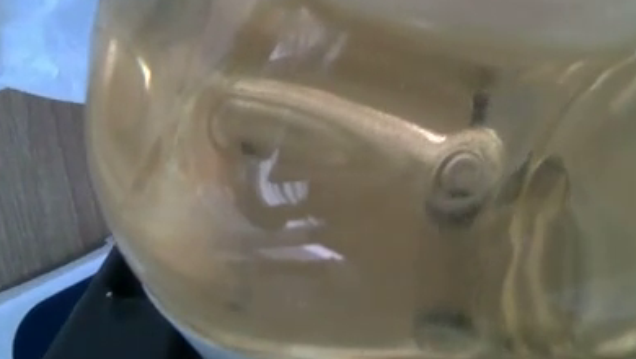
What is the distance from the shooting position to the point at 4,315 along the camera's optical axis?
0.119 meters

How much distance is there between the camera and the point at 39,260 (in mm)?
183

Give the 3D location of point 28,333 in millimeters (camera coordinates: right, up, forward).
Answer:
(-67, -36, 123)

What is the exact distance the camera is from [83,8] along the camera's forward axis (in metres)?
0.127

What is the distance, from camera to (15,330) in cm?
12.0

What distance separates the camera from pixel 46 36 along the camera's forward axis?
12.0 centimetres

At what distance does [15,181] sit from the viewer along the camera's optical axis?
0.183m

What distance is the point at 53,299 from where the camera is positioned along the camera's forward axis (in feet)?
0.421

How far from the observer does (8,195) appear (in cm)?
17.9

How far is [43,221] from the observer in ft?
0.615
